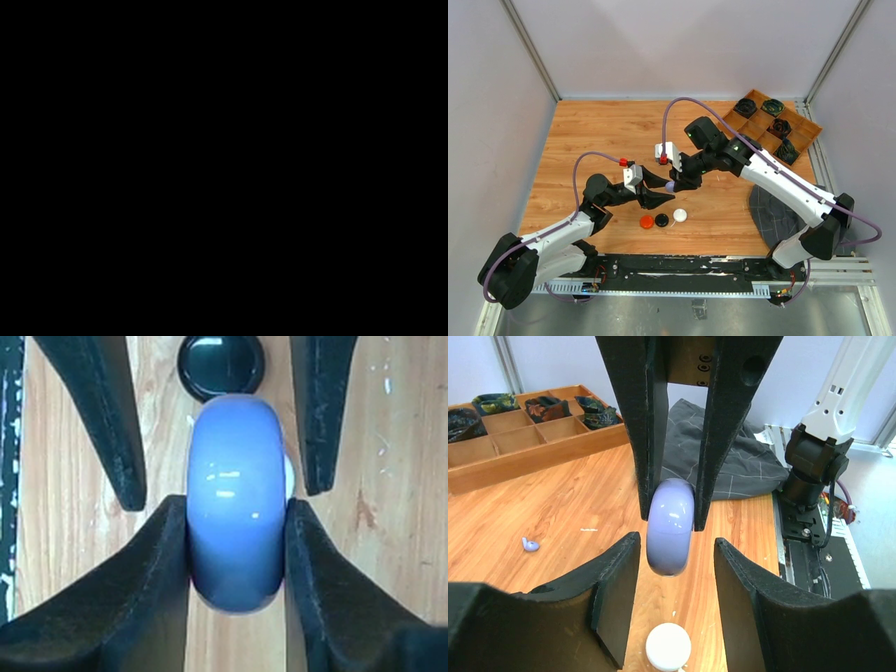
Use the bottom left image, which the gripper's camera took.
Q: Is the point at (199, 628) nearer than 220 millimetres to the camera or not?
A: Nope.
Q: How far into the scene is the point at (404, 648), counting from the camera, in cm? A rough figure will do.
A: Somewhere near 4 centimetres.
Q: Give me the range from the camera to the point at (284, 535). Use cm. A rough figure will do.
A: Roughly 13 centimetres.
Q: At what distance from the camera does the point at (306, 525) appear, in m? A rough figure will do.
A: I'd estimate 0.13 metres.
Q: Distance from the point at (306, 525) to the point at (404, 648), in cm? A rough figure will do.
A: I get 9 centimetres.
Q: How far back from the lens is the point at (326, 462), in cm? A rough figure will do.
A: 15 centimetres or so.
